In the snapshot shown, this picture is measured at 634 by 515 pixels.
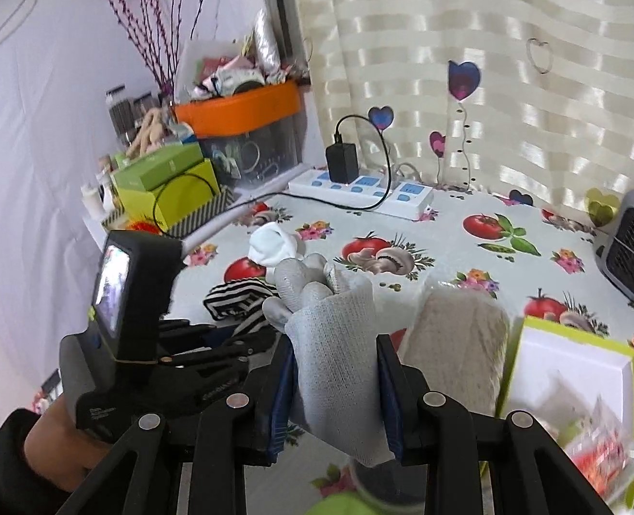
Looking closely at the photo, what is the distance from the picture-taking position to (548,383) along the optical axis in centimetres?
18.7

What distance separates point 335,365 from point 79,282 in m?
1.213

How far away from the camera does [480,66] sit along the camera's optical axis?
1.023 ft

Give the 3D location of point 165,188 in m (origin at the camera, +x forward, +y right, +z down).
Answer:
(0.470, -0.271, -0.124)

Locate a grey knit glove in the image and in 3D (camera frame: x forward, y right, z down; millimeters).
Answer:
(329, 331), at (91, 4, 23)

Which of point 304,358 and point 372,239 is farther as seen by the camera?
point 372,239

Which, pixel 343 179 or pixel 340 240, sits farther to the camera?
pixel 343 179

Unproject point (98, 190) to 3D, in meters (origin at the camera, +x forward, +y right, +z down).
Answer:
(0.756, -0.715, -0.223)

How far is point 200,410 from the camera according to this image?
0.142 m

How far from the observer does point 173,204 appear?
50.3 cm

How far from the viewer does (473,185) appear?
46.6cm

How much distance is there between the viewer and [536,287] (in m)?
0.281

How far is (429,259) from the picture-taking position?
0.351m

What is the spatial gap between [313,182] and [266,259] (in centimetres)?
21.4

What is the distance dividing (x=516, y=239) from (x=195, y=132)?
25.70 inches

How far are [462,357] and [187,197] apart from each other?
1.734ft

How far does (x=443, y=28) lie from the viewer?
31.5 centimetres

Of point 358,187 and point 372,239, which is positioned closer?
point 372,239
